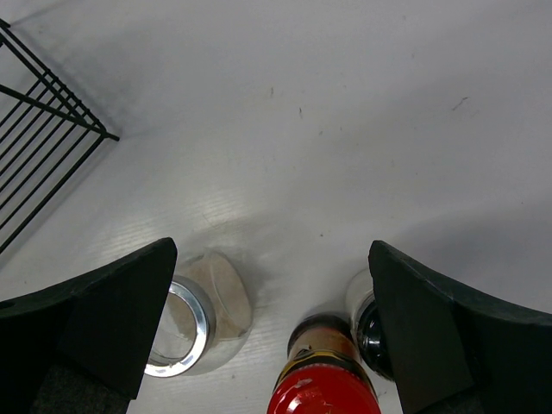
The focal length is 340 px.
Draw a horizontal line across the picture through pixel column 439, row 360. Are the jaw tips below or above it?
above
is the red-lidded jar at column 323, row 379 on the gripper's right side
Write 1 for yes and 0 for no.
1
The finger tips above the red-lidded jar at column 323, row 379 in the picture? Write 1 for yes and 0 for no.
1
